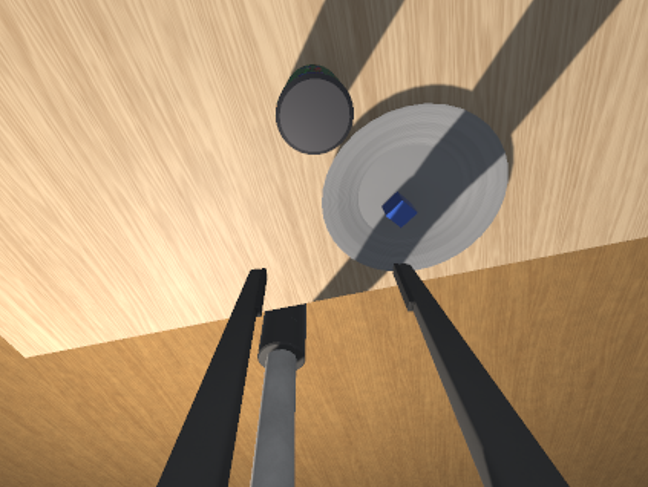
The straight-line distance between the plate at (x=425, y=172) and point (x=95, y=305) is 22.5 inches.
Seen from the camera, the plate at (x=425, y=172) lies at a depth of 16.2 inches.
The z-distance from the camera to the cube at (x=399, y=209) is 16.0 inches.
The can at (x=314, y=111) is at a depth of 9.9 inches.
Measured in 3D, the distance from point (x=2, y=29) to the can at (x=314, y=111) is 14.1 inches.
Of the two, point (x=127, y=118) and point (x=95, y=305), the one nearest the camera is point (x=127, y=118).
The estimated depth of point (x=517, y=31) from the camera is 13.2 inches.
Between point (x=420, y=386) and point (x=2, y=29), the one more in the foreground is point (x=2, y=29).
